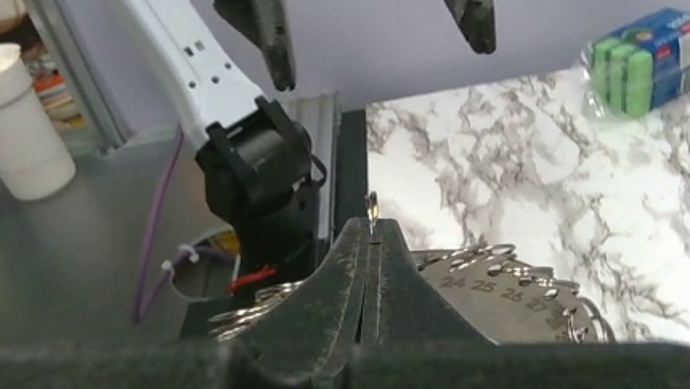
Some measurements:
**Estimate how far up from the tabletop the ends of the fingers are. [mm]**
293 mm

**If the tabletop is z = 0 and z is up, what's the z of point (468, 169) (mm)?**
0 mm

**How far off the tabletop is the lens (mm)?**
390 mm

